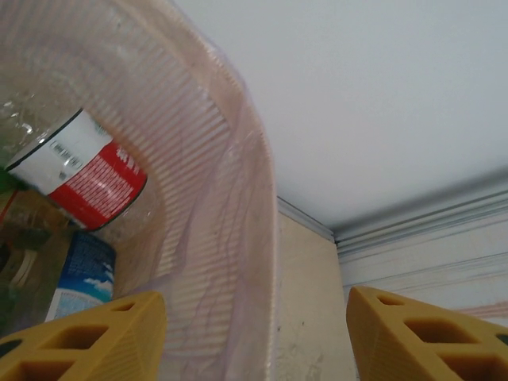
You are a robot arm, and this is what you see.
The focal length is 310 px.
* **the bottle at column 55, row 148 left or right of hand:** left
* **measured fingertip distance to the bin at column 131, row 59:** 16.7 cm
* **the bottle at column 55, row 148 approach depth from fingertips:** 10.7 cm
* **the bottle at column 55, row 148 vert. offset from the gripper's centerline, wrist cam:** up: 1.2 cm
